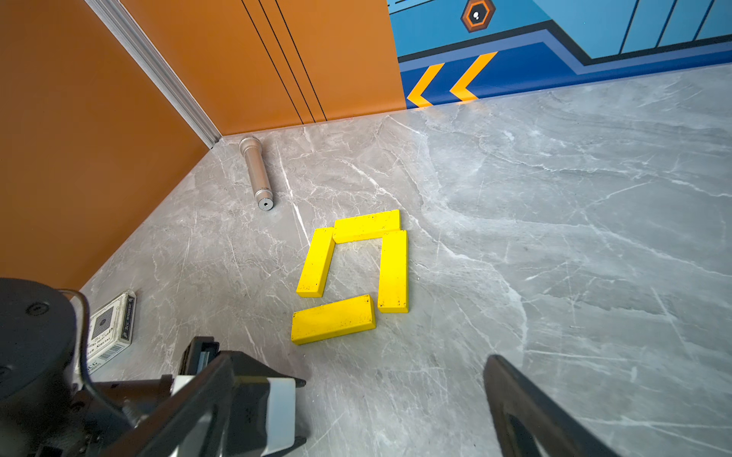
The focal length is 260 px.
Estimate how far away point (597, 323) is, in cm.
20.6
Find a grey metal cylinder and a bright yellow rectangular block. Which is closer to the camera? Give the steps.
Grey metal cylinder: at (250, 146), depth ≈ 54.8 cm
Bright yellow rectangular block: at (313, 277), depth ≈ 31.2 cm
Compare the depths: 31.2 < 54.8
Answer: bright yellow rectangular block
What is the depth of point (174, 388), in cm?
16.9
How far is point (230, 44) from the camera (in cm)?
56.4
